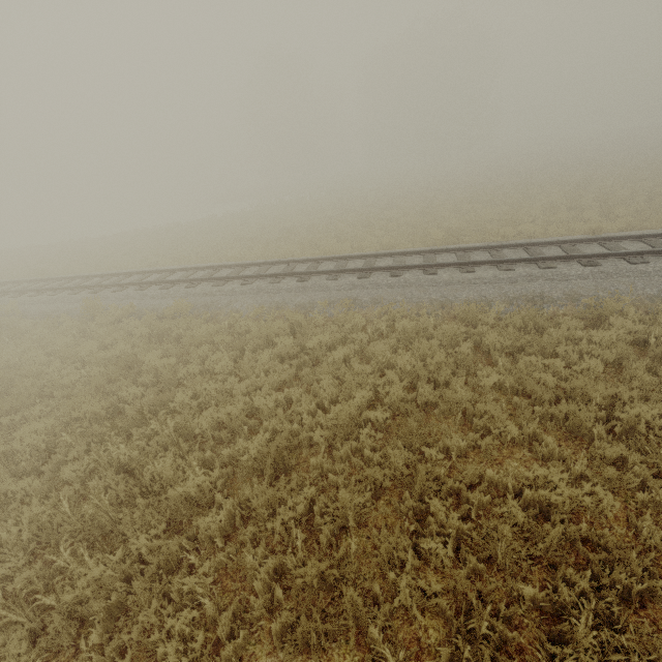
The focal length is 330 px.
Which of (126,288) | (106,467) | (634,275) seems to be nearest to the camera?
(106,467)

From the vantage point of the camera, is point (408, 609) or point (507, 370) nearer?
point (408, 609)

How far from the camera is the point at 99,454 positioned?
18.4 ft

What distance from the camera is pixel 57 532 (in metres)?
5.19

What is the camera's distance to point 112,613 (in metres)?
4.02

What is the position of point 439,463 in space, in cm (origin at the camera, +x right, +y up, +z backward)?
(167, -206, -512)

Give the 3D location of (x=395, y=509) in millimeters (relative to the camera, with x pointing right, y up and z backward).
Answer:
(908, -2506, -4648)

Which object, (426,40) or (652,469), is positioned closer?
(652,469)

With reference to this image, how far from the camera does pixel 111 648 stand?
3.58m

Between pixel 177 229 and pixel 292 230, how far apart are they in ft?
43.3

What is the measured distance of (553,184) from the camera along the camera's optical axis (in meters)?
21.8

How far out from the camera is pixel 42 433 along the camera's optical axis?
6684 millimetres

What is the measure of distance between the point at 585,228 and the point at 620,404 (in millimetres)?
10427

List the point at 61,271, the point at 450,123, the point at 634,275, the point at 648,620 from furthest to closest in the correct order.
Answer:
the point at 450,123, the point at 61,271, the point at 634,275, the point at 648,620

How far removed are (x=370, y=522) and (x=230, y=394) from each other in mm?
4355

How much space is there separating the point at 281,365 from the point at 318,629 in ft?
16.6

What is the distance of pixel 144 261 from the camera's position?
1973cm

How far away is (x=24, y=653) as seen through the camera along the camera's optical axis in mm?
3549

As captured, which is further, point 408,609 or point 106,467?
point 106,467

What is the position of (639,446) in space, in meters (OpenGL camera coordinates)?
(4.56, -1.70, -4.89)
